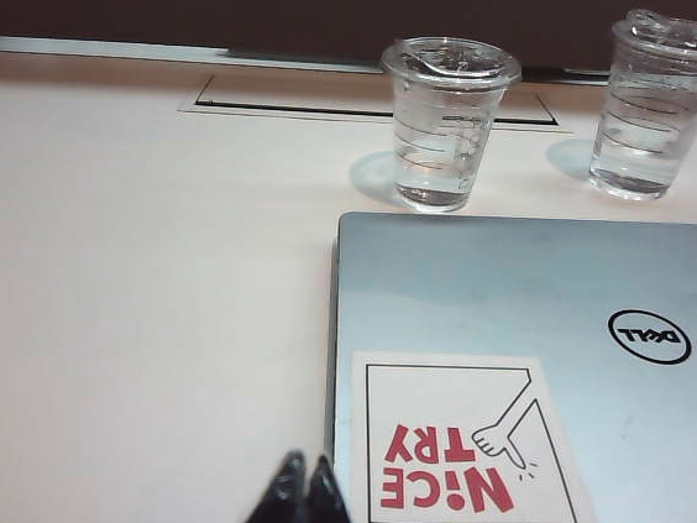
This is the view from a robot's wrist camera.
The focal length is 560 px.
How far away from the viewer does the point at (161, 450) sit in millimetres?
246 millimetres
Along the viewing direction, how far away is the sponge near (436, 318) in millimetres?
not in frame
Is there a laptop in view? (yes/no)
yes
